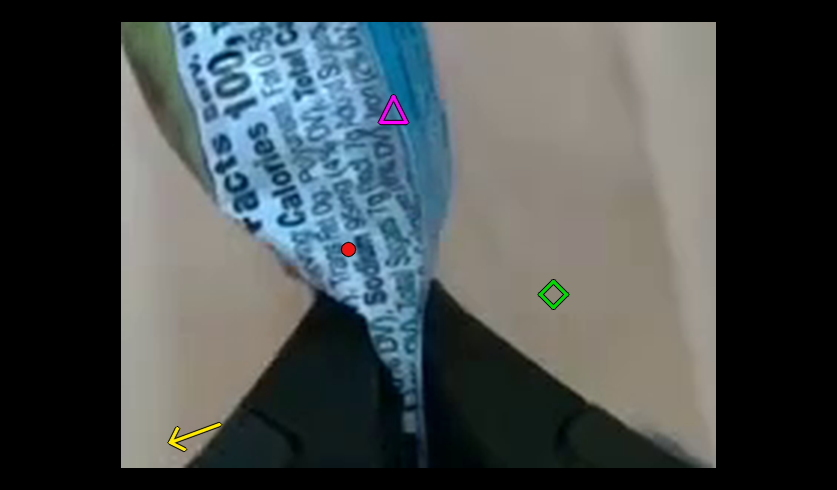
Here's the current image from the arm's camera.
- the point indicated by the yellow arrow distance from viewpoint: 16.5 cm
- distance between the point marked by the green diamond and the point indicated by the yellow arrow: 7.1 cm
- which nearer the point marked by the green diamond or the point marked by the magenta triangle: the point marked by the magenta triangle
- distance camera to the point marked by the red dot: 9.2 cm
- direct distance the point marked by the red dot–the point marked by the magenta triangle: 1.4 cm
